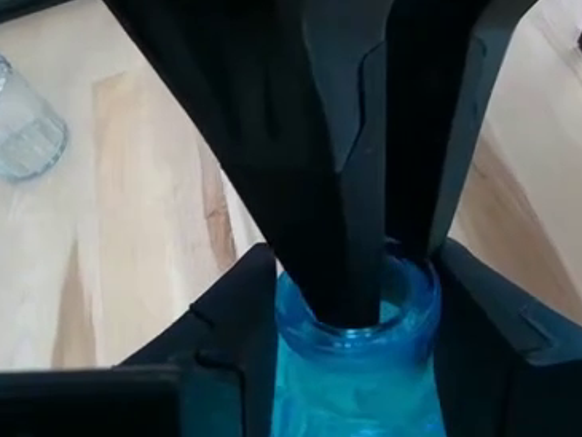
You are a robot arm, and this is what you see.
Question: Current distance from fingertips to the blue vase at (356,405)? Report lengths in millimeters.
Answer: Around 28 millimeters to the blue vase at (356,405).

